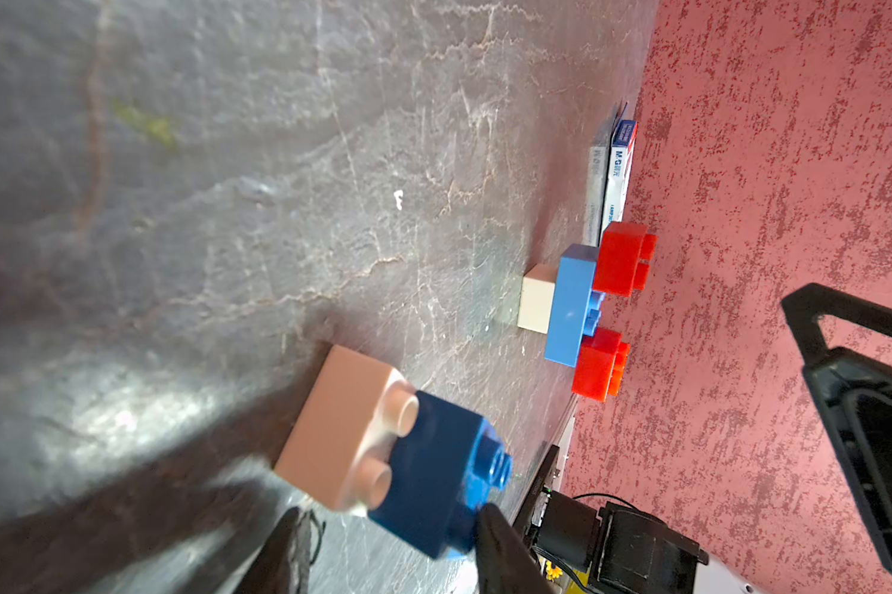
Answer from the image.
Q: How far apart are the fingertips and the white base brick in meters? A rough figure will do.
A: 0.18 m
